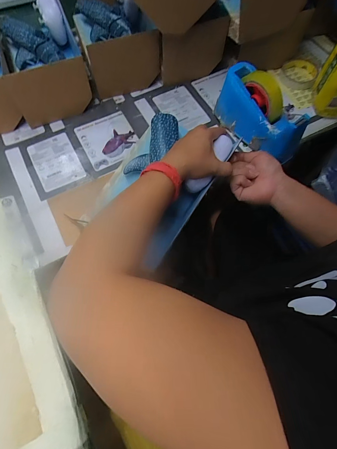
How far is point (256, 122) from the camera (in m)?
0.508
